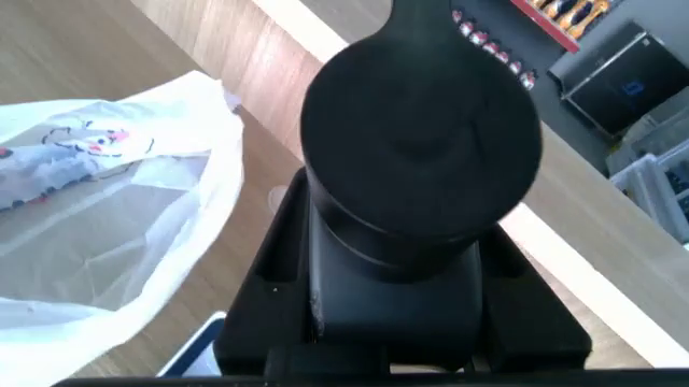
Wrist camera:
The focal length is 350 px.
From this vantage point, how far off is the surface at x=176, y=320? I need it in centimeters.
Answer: ~32.2 centimeters
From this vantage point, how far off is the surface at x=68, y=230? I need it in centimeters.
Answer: ~31.8 centimeters
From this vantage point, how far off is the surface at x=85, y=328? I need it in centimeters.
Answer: ~21.5 centimeters
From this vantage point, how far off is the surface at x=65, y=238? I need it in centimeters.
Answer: ~31.5 centimeters
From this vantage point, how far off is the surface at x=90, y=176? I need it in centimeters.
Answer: ~34.4 centimeters
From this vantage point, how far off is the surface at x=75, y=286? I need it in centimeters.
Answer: ~30.2 centimeters
